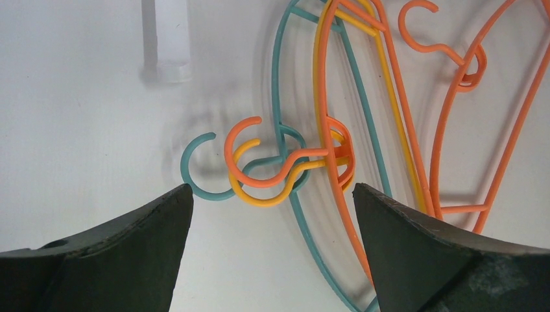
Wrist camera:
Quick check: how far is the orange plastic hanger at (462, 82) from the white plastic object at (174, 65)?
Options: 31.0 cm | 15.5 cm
31.0 cm
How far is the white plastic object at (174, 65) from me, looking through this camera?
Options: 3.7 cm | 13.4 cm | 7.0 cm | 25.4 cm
25.4 cm
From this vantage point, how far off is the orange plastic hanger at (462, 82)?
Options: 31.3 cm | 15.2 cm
31.3 cm
